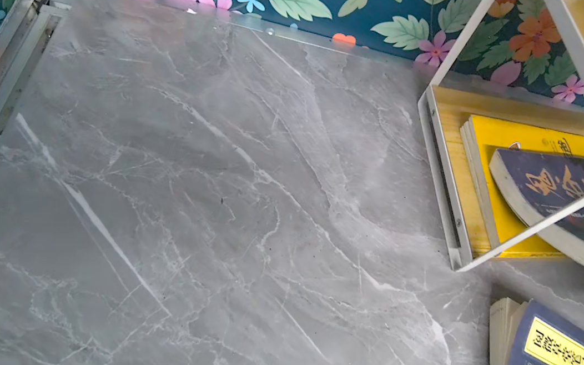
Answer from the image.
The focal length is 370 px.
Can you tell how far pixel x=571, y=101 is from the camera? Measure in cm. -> 54.6 centimetres.
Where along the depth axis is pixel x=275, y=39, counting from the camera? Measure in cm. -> 45.6 centimetres.
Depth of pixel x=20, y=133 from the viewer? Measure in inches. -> 13.8 inches.
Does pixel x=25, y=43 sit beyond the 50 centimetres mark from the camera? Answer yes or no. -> No.
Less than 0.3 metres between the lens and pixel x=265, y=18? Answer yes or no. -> No.
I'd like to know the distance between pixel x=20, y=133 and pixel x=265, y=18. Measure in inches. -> 11.0 inches.
